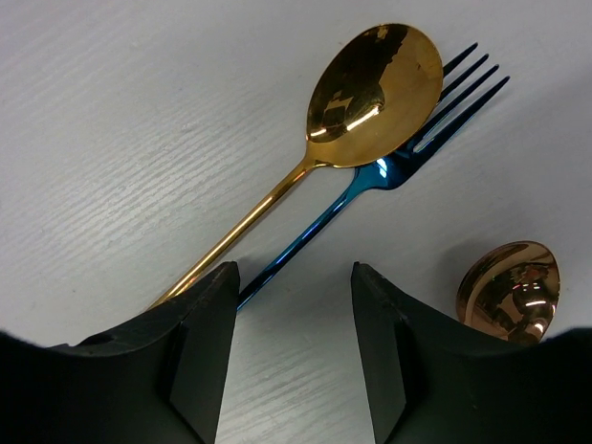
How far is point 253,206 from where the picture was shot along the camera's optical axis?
0.495 ft

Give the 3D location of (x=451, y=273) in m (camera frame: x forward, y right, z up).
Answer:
(0.149, 0.062, -0.020)

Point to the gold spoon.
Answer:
[373, 82]

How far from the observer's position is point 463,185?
146 millimetres

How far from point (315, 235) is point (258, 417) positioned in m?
0.081

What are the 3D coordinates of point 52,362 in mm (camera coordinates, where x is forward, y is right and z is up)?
(43, -28, -16)

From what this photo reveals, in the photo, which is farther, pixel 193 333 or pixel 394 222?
pixel 394 222

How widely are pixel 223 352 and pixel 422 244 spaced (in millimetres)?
85

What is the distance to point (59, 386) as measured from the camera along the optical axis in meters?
0.045

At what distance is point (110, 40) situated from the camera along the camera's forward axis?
0.483 feet

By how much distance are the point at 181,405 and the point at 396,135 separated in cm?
10.7

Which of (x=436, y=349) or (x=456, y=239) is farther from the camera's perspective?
(x=456, y=239)

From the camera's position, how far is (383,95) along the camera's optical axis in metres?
0.132

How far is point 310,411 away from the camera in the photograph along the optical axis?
15.8cm

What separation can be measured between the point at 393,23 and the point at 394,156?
4.7 centimetres

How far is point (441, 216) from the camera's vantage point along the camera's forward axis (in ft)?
0.484

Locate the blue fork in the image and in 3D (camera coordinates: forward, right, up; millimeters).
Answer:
[397,164], at (146, 39, 22)

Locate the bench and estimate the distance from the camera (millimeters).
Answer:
(106, 106), 150 millimeters

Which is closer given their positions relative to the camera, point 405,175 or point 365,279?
point 365,279

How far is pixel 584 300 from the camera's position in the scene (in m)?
0.148
